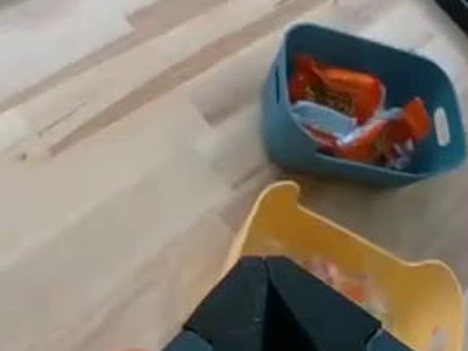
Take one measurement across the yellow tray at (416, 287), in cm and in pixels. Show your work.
Real size ≈ 15.2 cm
Edge pixels: (246, 221), (464, 318)
Size in pixels = √((464 - 246)² + (318 - 221)²) = 239 px
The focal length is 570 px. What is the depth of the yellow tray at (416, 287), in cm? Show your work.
Distance = focal length × real size / size in pixels = 570 × 15.2 / 239 = 36.3 cm
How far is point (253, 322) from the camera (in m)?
0.076
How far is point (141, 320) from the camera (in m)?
0.347
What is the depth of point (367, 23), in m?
0.545
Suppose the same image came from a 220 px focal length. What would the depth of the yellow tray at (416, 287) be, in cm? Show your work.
Distance = focal length × real size / size in pixels = 220 × 15.2 / 239 = 14.0 cm
